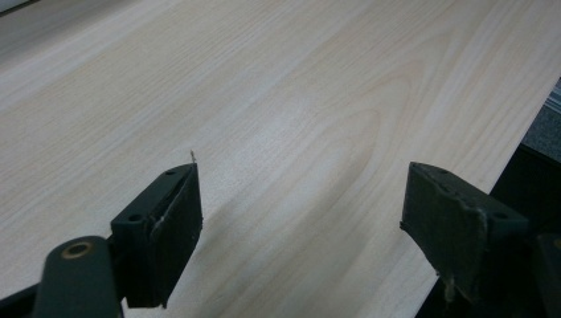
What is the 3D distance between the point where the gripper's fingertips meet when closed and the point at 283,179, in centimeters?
1.6

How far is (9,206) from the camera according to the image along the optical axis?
116 mm

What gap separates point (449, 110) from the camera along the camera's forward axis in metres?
0.147

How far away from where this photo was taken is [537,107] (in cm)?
15.1

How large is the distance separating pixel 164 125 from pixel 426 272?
131 mm

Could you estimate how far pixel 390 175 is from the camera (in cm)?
13.1

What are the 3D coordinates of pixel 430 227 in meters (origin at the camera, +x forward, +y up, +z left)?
(0.083, -0.020, -0.044)

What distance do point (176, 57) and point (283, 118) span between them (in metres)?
0.067

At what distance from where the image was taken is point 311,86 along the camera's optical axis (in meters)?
0.149

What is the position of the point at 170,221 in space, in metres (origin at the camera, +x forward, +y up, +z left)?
(0.071, -0.015, 0.027)

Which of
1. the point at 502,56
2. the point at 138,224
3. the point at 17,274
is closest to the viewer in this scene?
the point at 138,224

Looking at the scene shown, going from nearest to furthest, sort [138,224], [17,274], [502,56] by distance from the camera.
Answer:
[138,224] → [17,274] → [502,56]

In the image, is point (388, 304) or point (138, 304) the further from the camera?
point (388, 304)

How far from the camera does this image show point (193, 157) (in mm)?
130

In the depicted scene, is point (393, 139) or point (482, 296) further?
point (393, 139)

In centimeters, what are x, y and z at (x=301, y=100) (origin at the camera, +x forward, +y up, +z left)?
(14.5, 3.0, -1.0)

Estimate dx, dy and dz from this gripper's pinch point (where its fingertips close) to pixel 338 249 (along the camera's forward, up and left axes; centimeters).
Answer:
(0.3, -2.9, -1.4)

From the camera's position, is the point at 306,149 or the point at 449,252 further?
the point at 306,149

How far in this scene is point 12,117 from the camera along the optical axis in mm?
132

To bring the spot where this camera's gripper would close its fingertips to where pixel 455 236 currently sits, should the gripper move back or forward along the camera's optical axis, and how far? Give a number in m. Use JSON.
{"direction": "back", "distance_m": 0.041}

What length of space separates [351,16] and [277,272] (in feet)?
0.488

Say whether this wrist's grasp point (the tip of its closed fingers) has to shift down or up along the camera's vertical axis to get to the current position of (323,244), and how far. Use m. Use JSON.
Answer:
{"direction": "down", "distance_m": 0.027}

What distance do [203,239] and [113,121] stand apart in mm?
72

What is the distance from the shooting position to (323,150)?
13.4 cm

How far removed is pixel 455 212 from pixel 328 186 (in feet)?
0.197

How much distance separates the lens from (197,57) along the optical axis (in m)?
0.152

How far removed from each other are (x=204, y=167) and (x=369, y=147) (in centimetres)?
7.7
